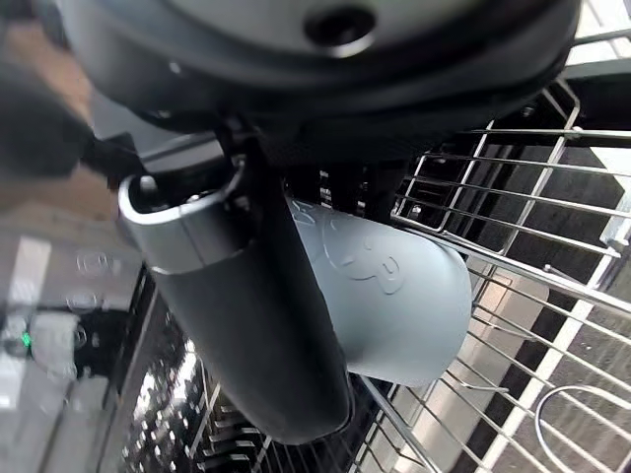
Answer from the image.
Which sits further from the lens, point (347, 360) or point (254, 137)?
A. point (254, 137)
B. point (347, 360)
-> B.
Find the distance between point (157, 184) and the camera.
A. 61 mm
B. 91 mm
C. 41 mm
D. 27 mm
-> A.
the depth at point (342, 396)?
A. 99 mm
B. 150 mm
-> A.
